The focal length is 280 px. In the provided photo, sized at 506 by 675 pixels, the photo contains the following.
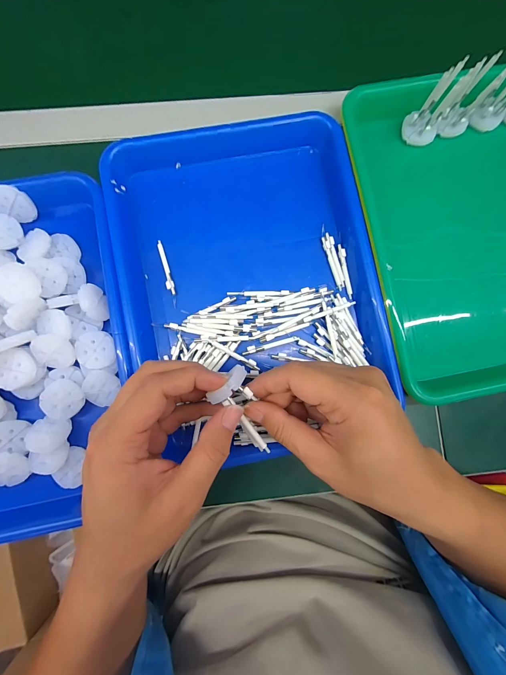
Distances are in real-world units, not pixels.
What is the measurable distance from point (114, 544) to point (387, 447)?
0.17 m

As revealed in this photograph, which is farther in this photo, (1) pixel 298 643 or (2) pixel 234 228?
(2) pixel 234 228

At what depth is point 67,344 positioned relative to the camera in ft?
0.85

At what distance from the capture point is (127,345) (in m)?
0.26

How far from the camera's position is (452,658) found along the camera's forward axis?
0.644 feet

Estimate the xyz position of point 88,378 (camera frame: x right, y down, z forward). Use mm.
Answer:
(-159, 40, 267)

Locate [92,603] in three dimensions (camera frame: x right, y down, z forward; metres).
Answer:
(-0.103, 0.171, 0.177)

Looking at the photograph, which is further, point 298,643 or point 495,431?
point 495,431

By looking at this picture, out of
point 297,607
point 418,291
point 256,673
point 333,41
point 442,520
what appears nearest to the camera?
point 442,520

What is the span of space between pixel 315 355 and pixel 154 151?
27.2 centimetres

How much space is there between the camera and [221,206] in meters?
0.31

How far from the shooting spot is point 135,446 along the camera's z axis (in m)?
0.17

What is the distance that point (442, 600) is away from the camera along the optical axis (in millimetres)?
225

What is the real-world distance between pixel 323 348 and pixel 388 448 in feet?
0.43

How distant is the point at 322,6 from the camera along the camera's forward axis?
1.42m

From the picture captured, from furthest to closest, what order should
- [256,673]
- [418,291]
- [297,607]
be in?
1. [418,291]
2. [297,607]
3. [256,673]

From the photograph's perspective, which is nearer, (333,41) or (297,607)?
(297,607)

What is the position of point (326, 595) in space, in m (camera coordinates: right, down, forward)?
(0.065, 0.226, 0.242)

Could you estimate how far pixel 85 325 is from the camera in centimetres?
27.5

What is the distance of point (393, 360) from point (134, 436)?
9.30 inches

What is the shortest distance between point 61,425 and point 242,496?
0.19m

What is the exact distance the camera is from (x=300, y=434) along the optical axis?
0.655 feet

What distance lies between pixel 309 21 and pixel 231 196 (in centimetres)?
195.7
